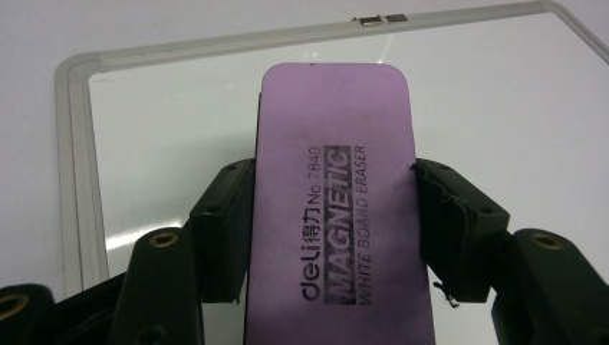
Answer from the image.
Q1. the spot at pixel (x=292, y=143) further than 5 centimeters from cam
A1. Yes

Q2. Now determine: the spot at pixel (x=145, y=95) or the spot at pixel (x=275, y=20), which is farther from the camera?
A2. The spot at pixel (x=275, y=20)

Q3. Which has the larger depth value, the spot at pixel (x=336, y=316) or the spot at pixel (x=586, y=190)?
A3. The spot at pixel (x=586, y=190)

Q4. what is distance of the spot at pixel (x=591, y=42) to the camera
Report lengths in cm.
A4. 29.8 centimeters

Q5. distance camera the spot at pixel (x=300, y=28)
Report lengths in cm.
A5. 24.5 centimeters

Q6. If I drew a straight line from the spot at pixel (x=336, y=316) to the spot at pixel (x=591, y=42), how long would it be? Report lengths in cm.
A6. 38.3 centimeters

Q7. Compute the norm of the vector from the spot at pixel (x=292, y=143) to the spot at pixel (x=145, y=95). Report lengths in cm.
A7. 14.7 centimeters

